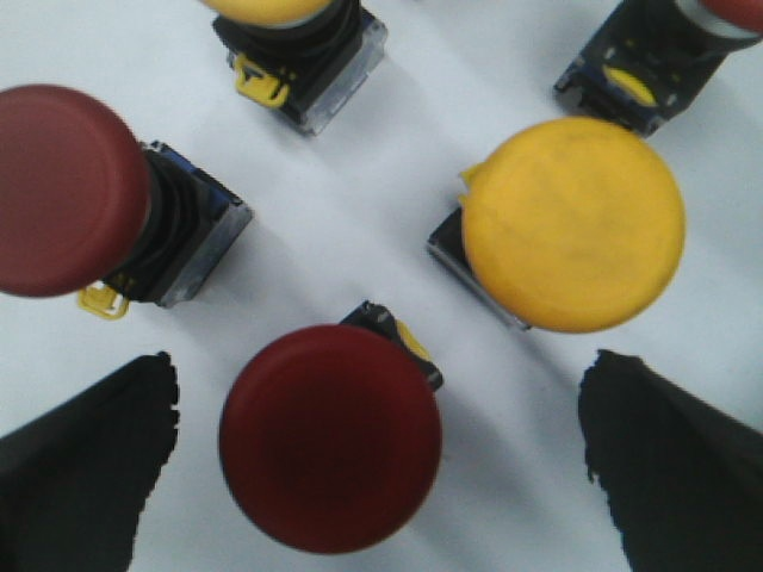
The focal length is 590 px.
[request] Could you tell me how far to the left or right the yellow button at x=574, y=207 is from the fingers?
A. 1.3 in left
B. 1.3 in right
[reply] B. 1.3 in right
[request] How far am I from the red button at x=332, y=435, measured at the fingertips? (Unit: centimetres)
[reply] 2.0 cm
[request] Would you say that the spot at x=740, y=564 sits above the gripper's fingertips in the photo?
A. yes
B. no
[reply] B. no
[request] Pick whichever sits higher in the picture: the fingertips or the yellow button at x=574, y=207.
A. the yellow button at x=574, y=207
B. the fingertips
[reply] A. the yellow button at x=574, y=207
